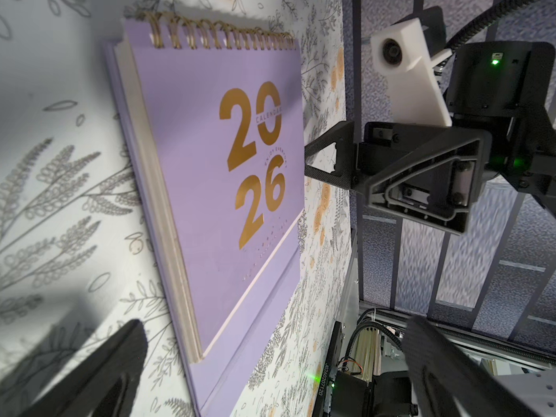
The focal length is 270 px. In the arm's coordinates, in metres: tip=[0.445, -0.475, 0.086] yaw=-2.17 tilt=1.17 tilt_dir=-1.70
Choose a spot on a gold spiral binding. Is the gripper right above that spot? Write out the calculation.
Gold spiral binding: at (235, 39)
Where the gripper would land: (158, 295)
Error right in the picture ≈ 0.036 m
Error up in the picture ≈ 0.117 m
Picture right, in the arm's axes = (cos(yaw), sin(yaw)) = (cos(-2.17), sin(-2.17)) = (-0.564, -0.826)
Picture up, in the arm's axes = (-sin(yaw), cos(yaw)) = (0.826, -0.564)
Move = error right × picture right + error up × picture up = 0.036 × (-0.564, -0.826) + 0.117 × (0.826, -0.564) = (0.076, -0.096) m
Target = tip + move = (0.445, -0.475) + (0.076, -0.096) = (0.521, -0.571) m
Length of the move = √(0.076² + (-0.096)²) = 0.122 m
Lined up (within 0.02 m)? 0.122 ≥ 0.02, so no
